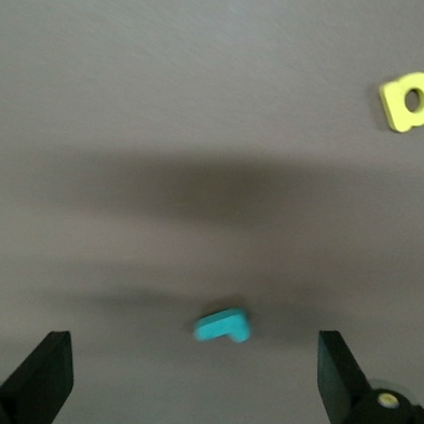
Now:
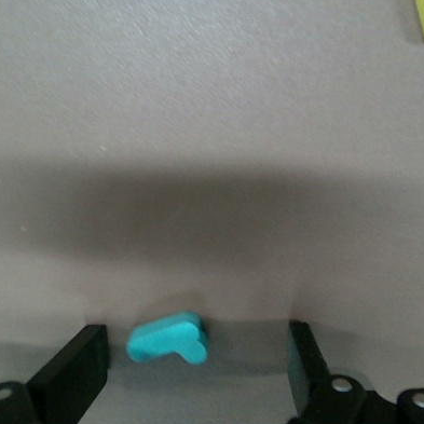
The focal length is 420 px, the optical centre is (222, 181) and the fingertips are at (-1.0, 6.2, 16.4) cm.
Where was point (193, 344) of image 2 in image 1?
[240, 329]
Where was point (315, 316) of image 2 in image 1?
[335, 306]
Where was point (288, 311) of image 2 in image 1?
[312, 300]
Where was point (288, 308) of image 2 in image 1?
[312, 297]
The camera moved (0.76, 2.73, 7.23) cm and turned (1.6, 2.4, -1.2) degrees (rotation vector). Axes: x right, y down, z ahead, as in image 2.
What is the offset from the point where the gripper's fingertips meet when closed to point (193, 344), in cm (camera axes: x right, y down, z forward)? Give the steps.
Match in image 1: (240, 329)
Lens distortion: small
Corrected for the turn = (240, 329) rotated by (-1.6, -2.4, 1.2) degrees = (219, 342)
Disparity in x = 219 - 193 = 26 px
Pixels from centre = 219 - 222 = -3 px
Depth = (focal length * move right - pixels from centre * move ahead) / disparity = (420 * 0.76 - (-3) * 7.23) / 26 = (319.2 - (-21.69)) / 26 = 340.89 / 26 = 13.1 cm
Right of the camera = (x - centre x) * depth / focal length = (193 - 222) * 13.1 / 420 = -0.9 cm
Down from the camera = (y - centre y) * depth / focal length = (344 - 181) * 13.1 / 420 = 5.1 cm
Offset = (right, down, depth) - fingertips = (-0.9, 5.1, 13.1) - (-1.0, 6.2, 16.4) = (0.1, -1.1, -3.3) cm
Would closing now pinch that exact spot? maybe
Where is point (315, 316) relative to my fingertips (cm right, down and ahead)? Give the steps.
Match in image 1: (335, 306)
Lens distortion: small
Corrected for the turn = (335, 306) rotated by (-1.6, -2.4, 1.2) degrees = (314, 320)
Disparity in y = 320 - 316 = 4 px, too small to triangulate
Estimated depth ≈ 14.8 cm
Right of the camera = (x - centre x) * depth / focal length = (315 - 222) * 14.8 / 420 = 3.3 cm
Down from the camera = (y - centre y) * depth / focal length = (316 - 181) * 14.8 / 420 = 4.8 cm
Offset = (right, down, depth) - fingertips = (3.3, 4.8, 14.8) - (-1.0, 6.2, 16.4) = (4.3, -1.4, -1.6) cm
Would closing now pinch that exact spot? maybe
